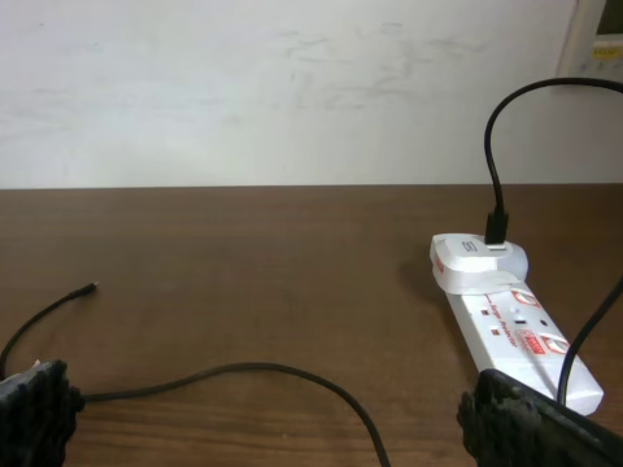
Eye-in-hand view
How far is point (203, 116) from me, looking through this camera, in cm? No need to be exact. Digits only.
57
Are the camera and point (266, 62) more than 100 cm apart?
nope
Give me the depth of point (142, 369). I need it in cm. No need to be exact. Digits only.
32
How far into the scene is the black plug at (496, 232), counting from the camera, in cm? No need to be exact. Digits only.
36
How far does point (608, 372) lie from the point of view of this shot, in cm? No need to be exact. Digits only.
33
Tell me the distance between the camera and point (487, 309). I need it in cm. No need to be exact. Digits only.
35
